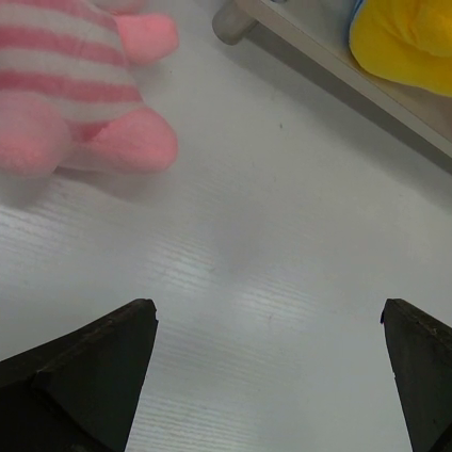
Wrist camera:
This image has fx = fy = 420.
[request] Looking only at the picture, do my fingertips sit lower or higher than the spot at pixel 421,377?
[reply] higher
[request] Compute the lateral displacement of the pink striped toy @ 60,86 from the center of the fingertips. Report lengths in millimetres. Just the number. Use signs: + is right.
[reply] -98
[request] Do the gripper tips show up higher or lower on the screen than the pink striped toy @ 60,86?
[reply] lower
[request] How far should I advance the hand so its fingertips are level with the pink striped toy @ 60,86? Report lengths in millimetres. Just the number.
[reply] 102
